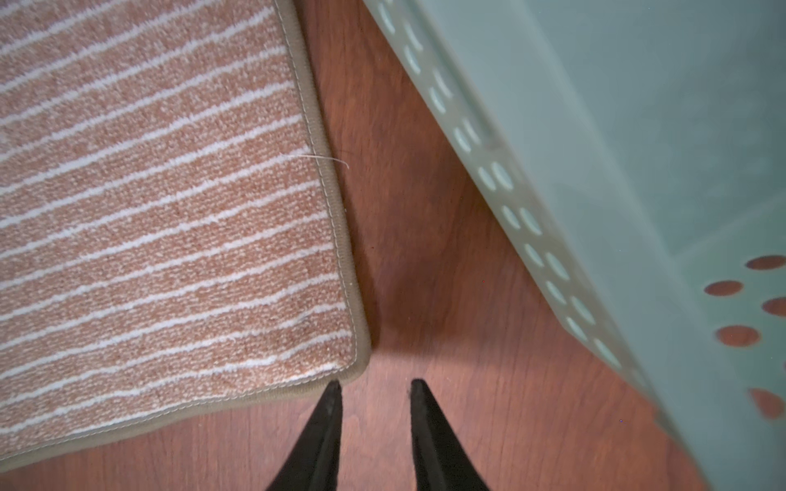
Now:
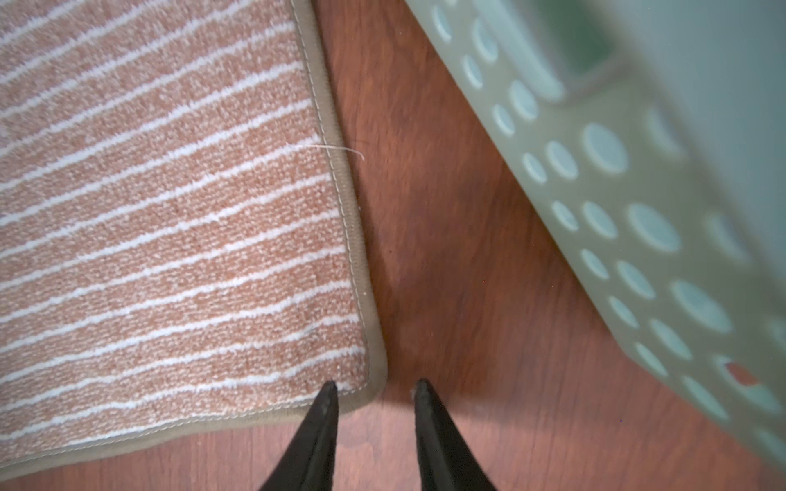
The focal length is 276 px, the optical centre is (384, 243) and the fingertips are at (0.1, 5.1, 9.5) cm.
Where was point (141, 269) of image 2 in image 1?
[144, 267]
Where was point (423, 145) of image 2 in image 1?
[399, 155]
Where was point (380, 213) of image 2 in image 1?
[364, 215]
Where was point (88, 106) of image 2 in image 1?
[90, 116]
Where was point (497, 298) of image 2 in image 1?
[463, 285]
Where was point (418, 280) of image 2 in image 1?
[396, 272]
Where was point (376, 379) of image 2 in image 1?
[361, 358]
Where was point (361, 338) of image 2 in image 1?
[348, 323]
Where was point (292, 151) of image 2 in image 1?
[285, 160]
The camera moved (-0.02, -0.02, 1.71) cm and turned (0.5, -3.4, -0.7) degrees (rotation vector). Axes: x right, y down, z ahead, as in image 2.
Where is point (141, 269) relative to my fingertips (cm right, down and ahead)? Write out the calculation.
Match in image 1: (144, 267)
Lens distortion: small
Corrected for the turn = (144, 267) rotated by (-0.5, 3.4, 0.7) degrees = (171, 266)
Parallax in x = 171 - 141 = 30 px
Pixels from centre = 171 - 384 = -213 px
Depth = (focal length · move right - pixels from centre · move ahead) / parallax = (276 · (-0.02) - (-213) · 1.71) / 30 = (-5.52 - (-364.23)) / 30 = 358.71 / 30 = 12.0 cm
Right of the camera = (x - centre x) · depth / focal length = (141 - 384) · 12.0 / 276 = -10.6 cm
Down from the camera = (y - centre y) · depth / focal length = (269 - 243) · 12.0 / 276 = 1.1 cm
From the fingertips = (right, down, depth) - fingertips = (-10.6, 1.1, 12.0) - (0.1, 5.1, 9.5) = (-10.7, -4.0, 2.5) cm
Is that point where the fingertips would close? no
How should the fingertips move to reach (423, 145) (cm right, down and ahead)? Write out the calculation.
Match in image 1: (399, 155)
Lens distortion: small, but non-square pixels can throw off triangulation
Estimated depth ≈ 10.4 cm
Right of the camera ≈ 1.5 cm
Down from the camera ≈ -3.5 cm
From the fingertips = (right, down, depth) - fingertips = (1.5, -3.5, 10.4) - (0.1, 5.1, 9.5) = (1.4, -8.6, 0.9) cm
Is that point where the fingertips would close? no
